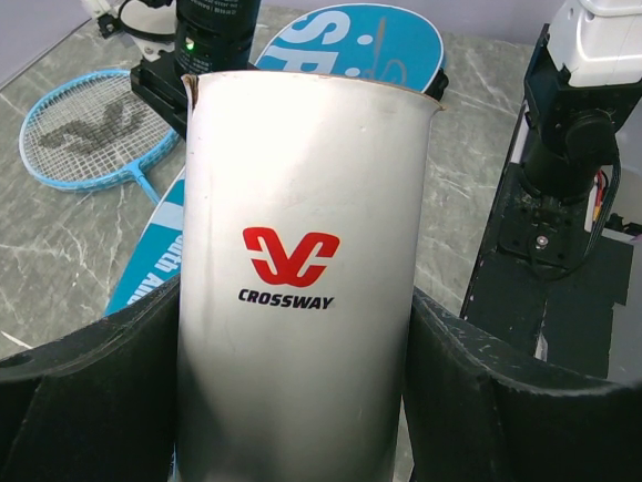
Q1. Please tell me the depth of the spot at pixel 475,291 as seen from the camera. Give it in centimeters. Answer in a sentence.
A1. The photo places the spot at pixel 475,291 at a depth of 39.0 centimeters.

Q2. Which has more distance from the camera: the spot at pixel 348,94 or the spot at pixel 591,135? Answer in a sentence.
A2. Comparing the spot at pixel 348,94 and the spot at pixel 591,135, the more distant object is the spot at pixel 591,135.

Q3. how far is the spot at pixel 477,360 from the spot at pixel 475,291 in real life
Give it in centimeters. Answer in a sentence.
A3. Taking depth into account, the spot at pixel 475,291 and the spot at pixel 477,360 are 32.7 centimeters apart.

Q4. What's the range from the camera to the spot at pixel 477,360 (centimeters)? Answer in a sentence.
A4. The photo places the spot at pixel 477,360 at a depth of 8.2 centimeters.

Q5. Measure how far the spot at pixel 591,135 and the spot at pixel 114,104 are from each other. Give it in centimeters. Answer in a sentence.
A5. The estimated distance from the spot at pixel 114,104 to the spot at pixel 591,135 is 54.9 centimeters.

